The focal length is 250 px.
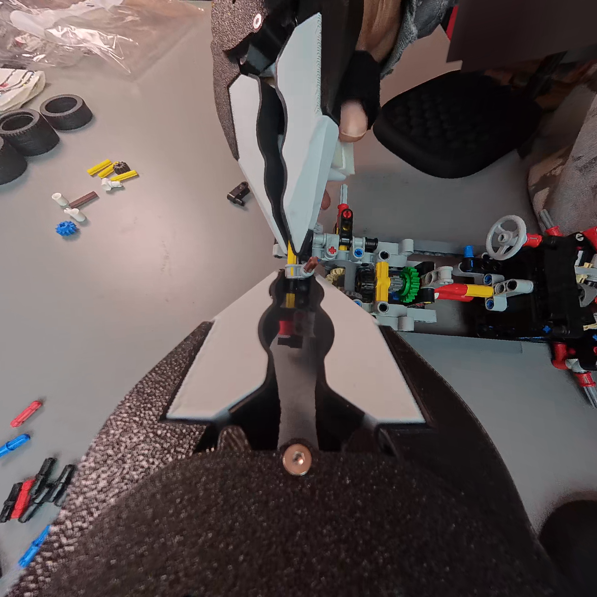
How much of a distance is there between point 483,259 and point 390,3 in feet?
0.513

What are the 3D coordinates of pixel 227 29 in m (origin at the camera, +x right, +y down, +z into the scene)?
(-0.038, -0.145, 0.135)

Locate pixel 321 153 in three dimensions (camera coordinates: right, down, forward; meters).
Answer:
(0.011, -0.069, 0.120)

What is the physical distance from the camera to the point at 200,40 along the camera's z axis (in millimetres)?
364

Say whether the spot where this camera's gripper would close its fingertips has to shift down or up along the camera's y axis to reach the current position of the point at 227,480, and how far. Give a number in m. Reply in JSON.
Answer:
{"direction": "down", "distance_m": 0.050}

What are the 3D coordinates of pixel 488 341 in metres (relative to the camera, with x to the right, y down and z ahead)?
(0.134, 0.030, 0.177)

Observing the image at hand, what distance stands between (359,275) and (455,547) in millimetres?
126

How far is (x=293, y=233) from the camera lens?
0.135m

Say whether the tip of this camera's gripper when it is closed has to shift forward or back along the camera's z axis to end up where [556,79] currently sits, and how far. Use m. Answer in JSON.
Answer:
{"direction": "forward", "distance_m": 0.153}

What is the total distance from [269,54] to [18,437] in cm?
25.6

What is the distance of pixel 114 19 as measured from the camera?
0.347 meters

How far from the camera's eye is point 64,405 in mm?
153

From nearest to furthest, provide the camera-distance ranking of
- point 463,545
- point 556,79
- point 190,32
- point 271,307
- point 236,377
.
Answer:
point 463,545 < point 236,377 < point 271,307 < point 556,79 < point 190,32

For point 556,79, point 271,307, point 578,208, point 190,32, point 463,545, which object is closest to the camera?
point 463,545

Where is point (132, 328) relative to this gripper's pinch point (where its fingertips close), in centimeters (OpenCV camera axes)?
(-11.6, 3.5, 2.3)

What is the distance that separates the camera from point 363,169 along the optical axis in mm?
253

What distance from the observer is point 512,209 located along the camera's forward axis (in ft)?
0.763

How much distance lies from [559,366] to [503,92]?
1.004 ft

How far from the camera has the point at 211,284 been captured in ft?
0.632

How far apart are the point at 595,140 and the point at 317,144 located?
211mm

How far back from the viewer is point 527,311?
0.139m

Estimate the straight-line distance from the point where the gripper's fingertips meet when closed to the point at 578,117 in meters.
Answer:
0.318

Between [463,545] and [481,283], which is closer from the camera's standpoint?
[463,545]

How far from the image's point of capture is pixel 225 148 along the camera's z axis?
26.3cm

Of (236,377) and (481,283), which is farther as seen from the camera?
(481,283)

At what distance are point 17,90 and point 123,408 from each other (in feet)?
1.400

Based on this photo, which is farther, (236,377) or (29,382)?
(29,382)
